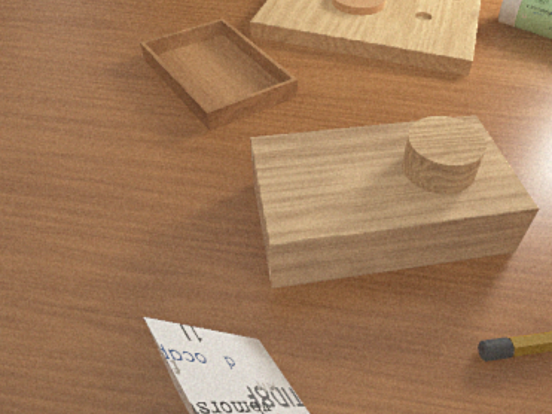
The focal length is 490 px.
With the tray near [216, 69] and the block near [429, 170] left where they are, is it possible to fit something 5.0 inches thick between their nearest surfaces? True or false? False
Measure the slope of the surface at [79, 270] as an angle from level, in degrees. 0°
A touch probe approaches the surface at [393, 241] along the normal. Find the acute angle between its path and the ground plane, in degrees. 0°
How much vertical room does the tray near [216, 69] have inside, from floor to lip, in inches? 0.5 inches
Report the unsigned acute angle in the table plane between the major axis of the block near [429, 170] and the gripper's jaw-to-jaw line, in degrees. 11°
